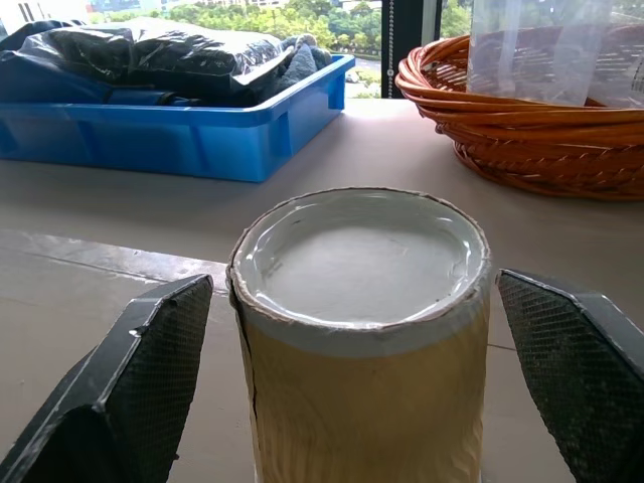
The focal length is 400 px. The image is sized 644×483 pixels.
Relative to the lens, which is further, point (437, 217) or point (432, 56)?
point (432, 56)

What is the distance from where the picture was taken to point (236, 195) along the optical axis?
295 millimetres

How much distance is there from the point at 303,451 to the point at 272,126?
258mm

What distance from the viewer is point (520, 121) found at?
19.6cm

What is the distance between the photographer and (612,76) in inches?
8.79

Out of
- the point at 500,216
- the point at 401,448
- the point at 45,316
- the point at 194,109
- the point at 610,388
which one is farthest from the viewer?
the point at 194,109

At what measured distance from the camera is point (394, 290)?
2.96 inches

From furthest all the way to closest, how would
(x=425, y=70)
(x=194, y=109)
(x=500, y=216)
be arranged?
(x=425, y=70), (x=194, y=109), (x=500, y=216)

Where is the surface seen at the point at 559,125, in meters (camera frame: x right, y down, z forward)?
(0.118, -0.056, 0.188)

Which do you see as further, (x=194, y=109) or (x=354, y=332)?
(x=194, y=109)

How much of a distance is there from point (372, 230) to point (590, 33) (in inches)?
8.89

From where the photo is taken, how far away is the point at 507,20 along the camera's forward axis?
0.24 m

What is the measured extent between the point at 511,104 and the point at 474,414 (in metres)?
0.17

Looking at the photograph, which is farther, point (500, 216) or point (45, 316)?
point (500, 216)

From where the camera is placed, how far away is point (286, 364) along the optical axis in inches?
2.96

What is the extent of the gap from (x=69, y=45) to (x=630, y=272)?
0.44 metres

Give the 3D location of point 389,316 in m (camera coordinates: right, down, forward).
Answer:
(0.013, 0.013, 0.071)

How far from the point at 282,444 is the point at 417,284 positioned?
4.6 cm

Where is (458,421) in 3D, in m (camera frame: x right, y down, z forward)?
(0.029, 0.036, 0.079)

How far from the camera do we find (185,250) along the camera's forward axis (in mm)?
237

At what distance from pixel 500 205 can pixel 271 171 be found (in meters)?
0.17

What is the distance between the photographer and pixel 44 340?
180 mm

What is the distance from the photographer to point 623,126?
0.17 meters
